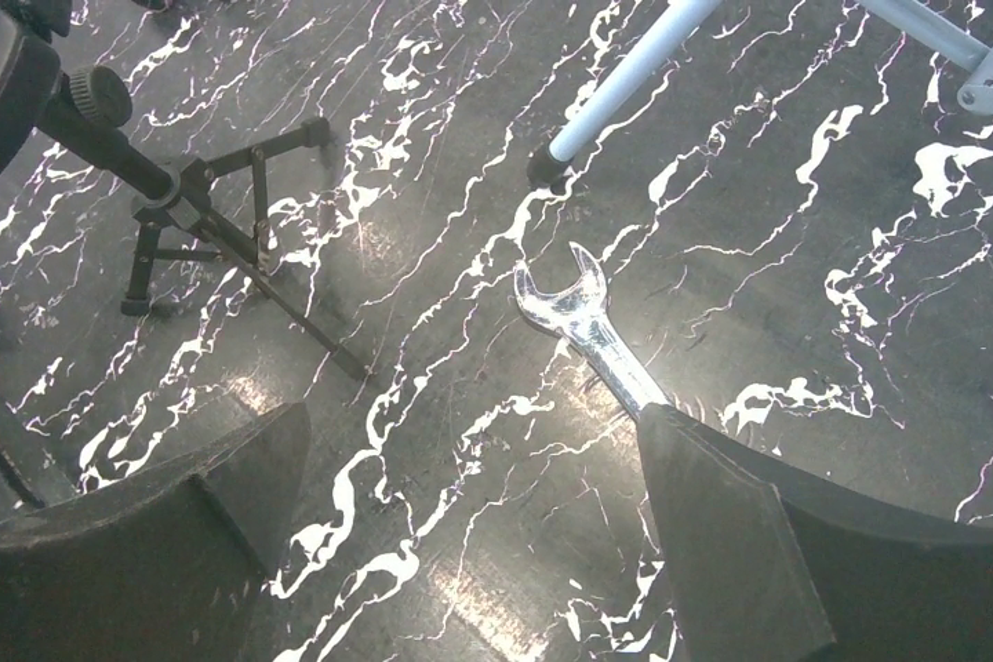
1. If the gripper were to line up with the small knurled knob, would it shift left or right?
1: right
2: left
2
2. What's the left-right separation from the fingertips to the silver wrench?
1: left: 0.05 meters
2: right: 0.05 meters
2
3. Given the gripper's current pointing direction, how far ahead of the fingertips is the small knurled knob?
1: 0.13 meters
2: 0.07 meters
1
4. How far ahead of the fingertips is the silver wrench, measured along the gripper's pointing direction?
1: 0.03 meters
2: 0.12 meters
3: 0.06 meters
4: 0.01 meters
2
